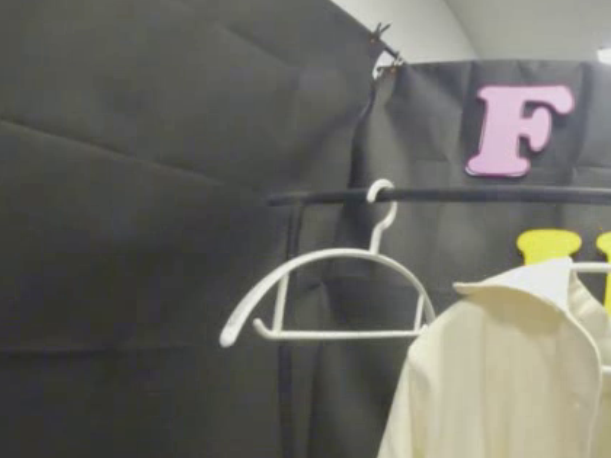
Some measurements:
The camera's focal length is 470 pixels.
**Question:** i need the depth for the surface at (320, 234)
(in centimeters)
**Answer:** ~132.9 cm

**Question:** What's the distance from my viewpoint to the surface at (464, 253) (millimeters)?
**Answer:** ~1140 mm

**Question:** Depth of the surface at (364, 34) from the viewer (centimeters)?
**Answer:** ~159.5 cm

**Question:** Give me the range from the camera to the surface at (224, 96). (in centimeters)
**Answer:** ~117.2 cm

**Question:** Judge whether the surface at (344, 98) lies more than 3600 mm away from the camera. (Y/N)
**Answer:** N

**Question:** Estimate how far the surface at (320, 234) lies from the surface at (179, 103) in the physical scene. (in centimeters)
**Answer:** ~57.9 cm

